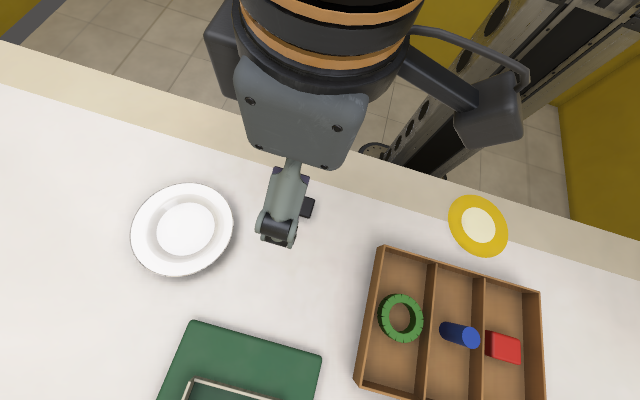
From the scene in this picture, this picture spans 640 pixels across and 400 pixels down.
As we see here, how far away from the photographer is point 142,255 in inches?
11.21

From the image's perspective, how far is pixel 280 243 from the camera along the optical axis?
0.173 meters

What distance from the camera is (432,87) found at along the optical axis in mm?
103

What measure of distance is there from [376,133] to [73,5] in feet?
6.282

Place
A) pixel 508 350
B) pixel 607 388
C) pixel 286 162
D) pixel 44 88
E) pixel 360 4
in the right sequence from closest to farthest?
pixel 360 4 → pixel 286 162 → pixel 508 350 → pixel 607 388 → pixel 44 88

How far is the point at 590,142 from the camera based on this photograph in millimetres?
1391

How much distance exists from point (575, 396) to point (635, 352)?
12.5 centimetres

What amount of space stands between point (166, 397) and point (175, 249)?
0.499 feet

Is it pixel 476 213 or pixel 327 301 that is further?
pixel 476 213

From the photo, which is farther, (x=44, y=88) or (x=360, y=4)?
(x=44, y=88)

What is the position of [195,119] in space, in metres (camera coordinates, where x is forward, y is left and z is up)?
(0.369, 0.190, 0.123)

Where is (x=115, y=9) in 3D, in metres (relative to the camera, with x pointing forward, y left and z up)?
(1.438, 1.218, 1.135)

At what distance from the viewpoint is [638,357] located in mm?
338

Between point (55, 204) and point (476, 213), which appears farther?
point (476, 213)

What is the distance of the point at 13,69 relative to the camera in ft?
1.168

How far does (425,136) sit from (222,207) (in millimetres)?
635

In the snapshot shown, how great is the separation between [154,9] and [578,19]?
200.0 cm

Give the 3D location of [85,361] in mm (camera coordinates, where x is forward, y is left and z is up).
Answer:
(256, 249, -171)

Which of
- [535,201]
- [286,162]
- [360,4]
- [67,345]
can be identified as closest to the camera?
[360,4]

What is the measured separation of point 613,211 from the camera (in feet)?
3.902

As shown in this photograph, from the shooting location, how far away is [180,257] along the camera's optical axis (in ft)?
0.967

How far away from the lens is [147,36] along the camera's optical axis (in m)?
1.403

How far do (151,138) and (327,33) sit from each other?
14.82 inches
